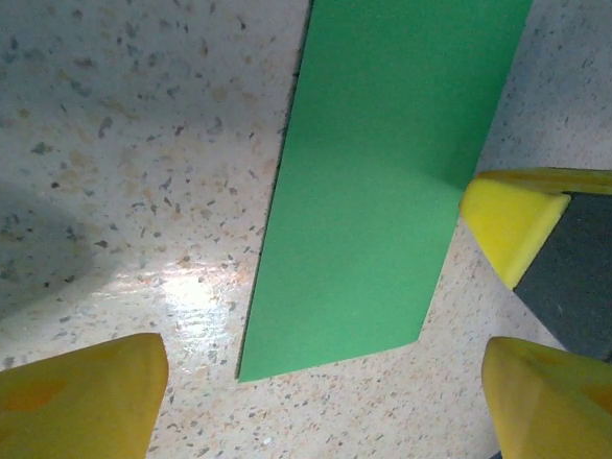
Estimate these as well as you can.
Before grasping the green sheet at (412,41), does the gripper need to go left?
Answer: No
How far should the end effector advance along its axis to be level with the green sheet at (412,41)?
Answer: About 0.087 meters
